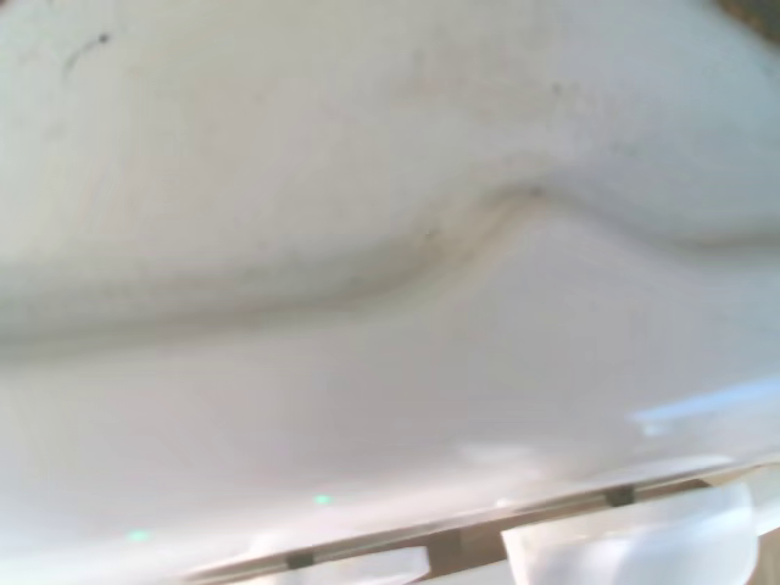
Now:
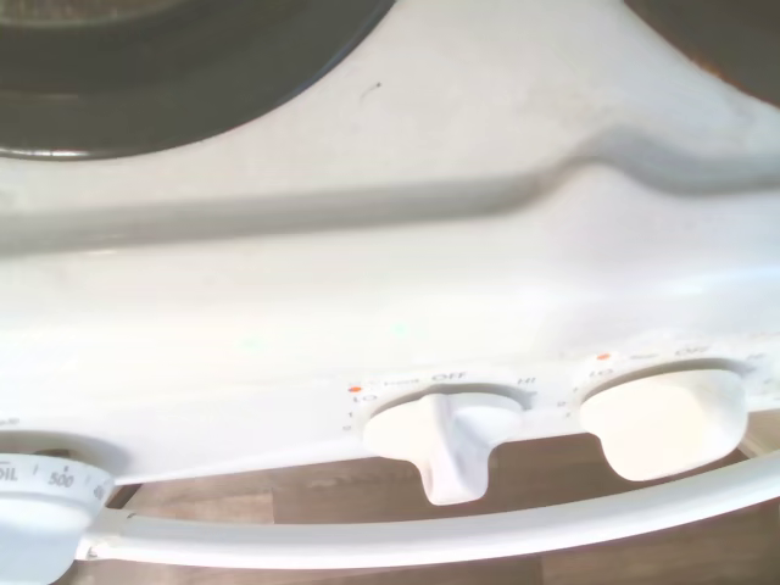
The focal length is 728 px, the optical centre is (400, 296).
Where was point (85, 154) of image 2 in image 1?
out of view
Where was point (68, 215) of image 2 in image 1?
out of view
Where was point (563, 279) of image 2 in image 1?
[490, 427]
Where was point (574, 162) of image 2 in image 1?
[506, 193]
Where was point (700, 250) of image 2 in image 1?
[735, 358]
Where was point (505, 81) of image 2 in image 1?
[371, 33]
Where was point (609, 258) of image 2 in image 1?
[576, 385]
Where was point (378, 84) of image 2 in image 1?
[104, 38]
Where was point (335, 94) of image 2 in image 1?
[8, 60]
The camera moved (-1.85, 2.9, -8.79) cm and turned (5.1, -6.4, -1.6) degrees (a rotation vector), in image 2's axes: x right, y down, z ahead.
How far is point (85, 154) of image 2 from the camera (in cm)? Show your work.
Same point in image 1: out of view, so can't triangulate
Estimated depth ≈ 17.1 cm
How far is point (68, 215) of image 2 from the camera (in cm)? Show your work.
Same point in image 1: out of view, so can't triangulate
Estimated depth ≈ 17.2 cm
